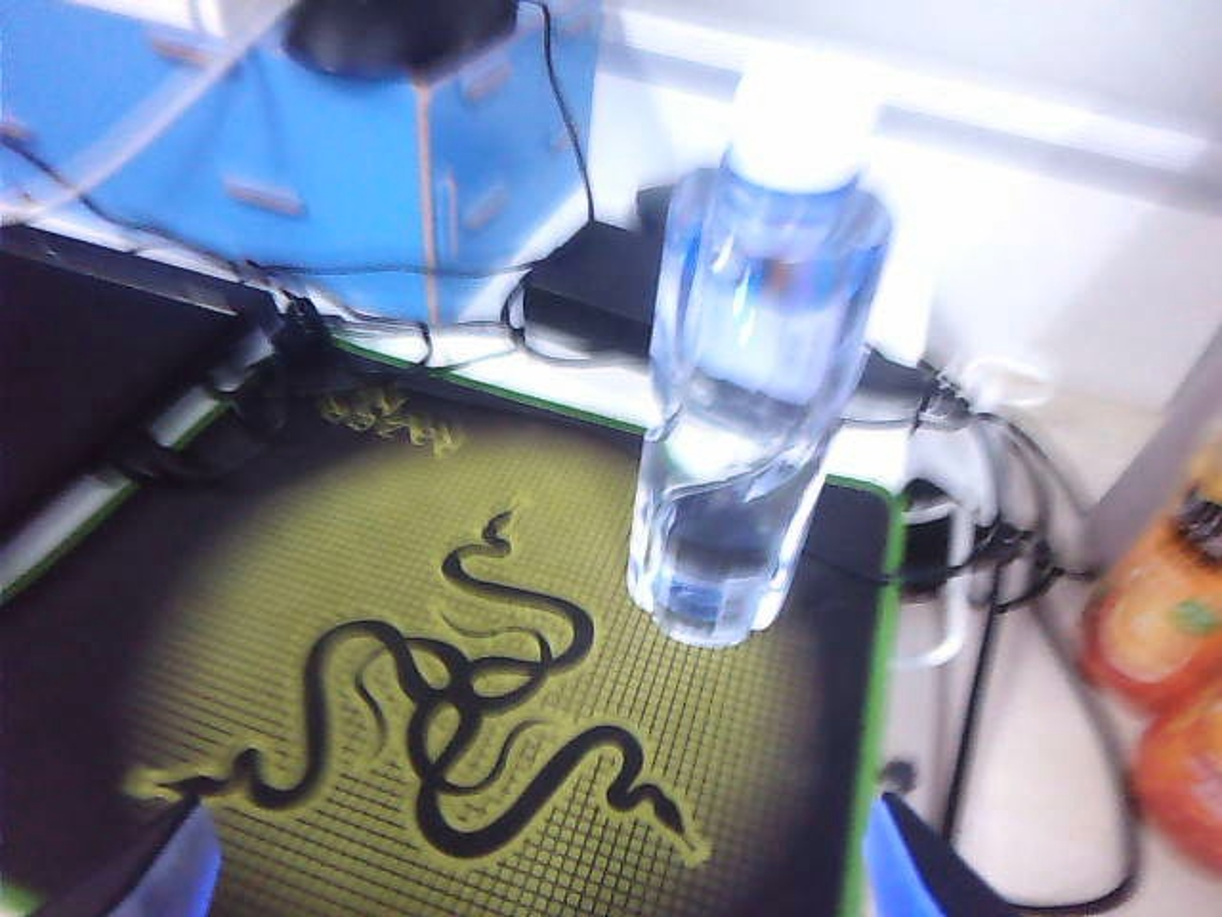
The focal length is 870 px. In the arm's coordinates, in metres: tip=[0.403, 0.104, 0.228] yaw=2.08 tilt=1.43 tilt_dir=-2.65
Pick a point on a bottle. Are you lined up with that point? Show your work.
Bottle: at (774, 253)
Going straight down, the gripper lands: below the picture
Error right in the picture ≈ 0.043 m
Error up in the picture ≈ 0.141 m
Picture right, in the arm's axes = (cos(yaw), sin(yaw)) = (cos(2.08), sin(2.08)) = (-0.487, 0.873)
Picture up, in the arm's axes = (-sin(yaw), cos(yaw)) = (-0.873, -0.487)
Move = error right × picture right + error up × picture up = 0.043 × (-0.487, 0.873) + 0.141 × (-0.873, -0.487) = (-0.144, -0.031) m
Target = tip + move = (0.403, 0.104) + (-0.144, -0.031) = (0.259, 0.073) m
Length of the move = √((-0.144)² + (-0.031)²) = 0.147 m
Lined up (within 0.02 m)? 0.147 ≥ 0.02, so no
